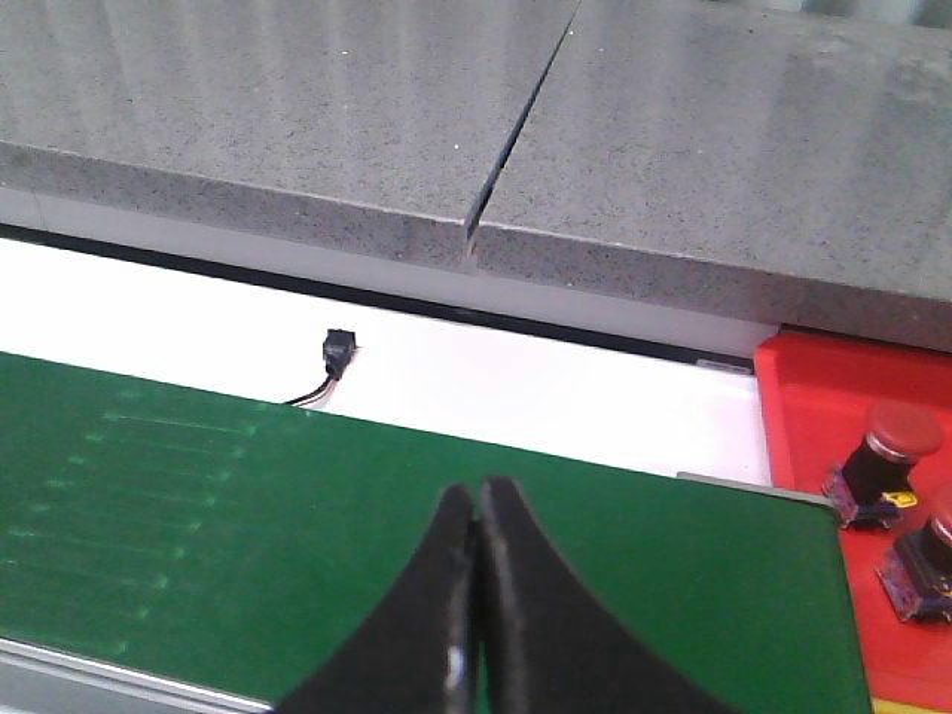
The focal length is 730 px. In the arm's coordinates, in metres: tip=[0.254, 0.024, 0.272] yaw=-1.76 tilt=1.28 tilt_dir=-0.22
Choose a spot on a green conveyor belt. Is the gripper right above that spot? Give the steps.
Green conveyor belt: at (206, 539)
Where the gripper would land: below the image
Gap right in the image ≈ -0.110 m
Gap up in the image ≈ 0.134 m
Image right, in the arm's axes = (cos(yaw), sin(yaw)) = (cos(-1.76), sin(-1.76)) = (-0.188, -0.982)
Image up, in the arm's axes = (-sin(yaw), cos(yaw)) = (0.982, -0.188)
Move = gap right · image right + gap up · image up = -0.110 · (-0.188, -0.982) + 0.134 · (0.982, -0.188) = (0.152, 0.083) m
Target = tip + move = (0.254, 0.024) + (0.152, 0.083) = (0.406, 0.107) m
Distance to move = √(0.152² + 0.083²) = 0.173 m
Lined up (within 0.02 m)? 0.173 ≥ 0.02, so no
